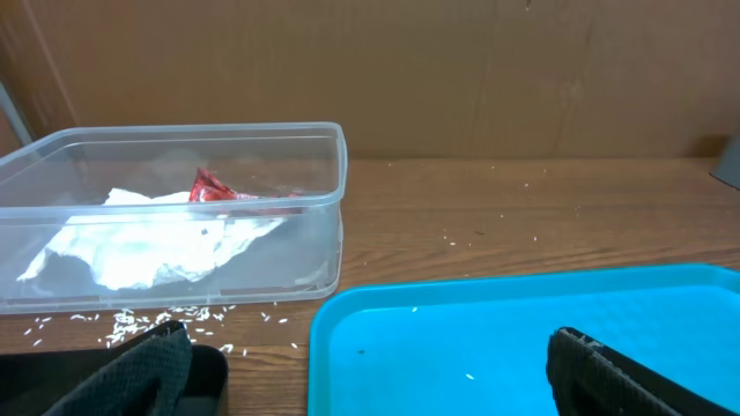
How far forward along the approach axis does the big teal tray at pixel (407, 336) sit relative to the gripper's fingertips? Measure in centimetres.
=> 15 cm.
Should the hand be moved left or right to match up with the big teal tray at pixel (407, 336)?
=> Right.
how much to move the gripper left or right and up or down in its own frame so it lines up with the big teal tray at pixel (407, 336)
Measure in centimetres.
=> Right 3 cm, down 15 cm.
